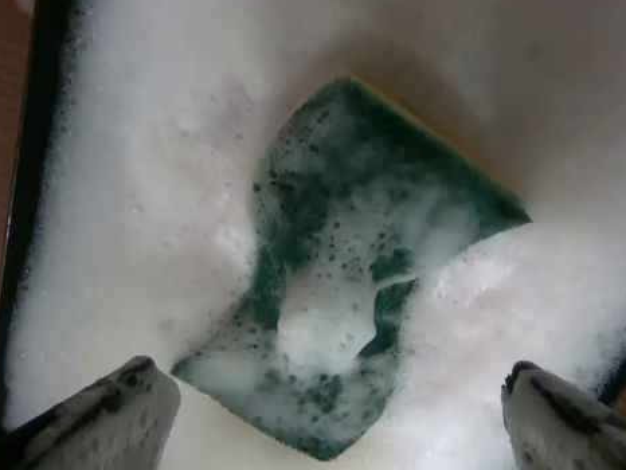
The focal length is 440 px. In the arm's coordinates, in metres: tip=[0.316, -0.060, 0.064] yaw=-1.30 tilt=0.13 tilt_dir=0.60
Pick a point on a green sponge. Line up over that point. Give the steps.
Green sponge: pixel (356, 257)
Spot straight below the gripper: (336, 285)
Offset right in the image ≈ 0.006 m
Offset up in the image ≈ 0.010 m
Image right, in the arm's axes = (cos(yaw), sin(yaw)) = (cos(-1.30), sin(-1.30)) = (0.267, -0.964)
Image up, in the arm's axes = (-sin(yaw), cos(yaw)) = (0.964, 0.267)
Move = offset right · image right + offset up · image up = 0.006 · (0.267, -0.964) + 0.010 · (0.964, 0.267) = (0.011, -0.003) m
Goal = tip + move = (0.316, -0.060) + (0.011, -0.003) = (0.327, -0.063) m
Distance to move = √(0.011² + (-0.003)²) = 0.011 m
Lined up before moving (within 0.02 m)? 0.011 < 0.02, so yes
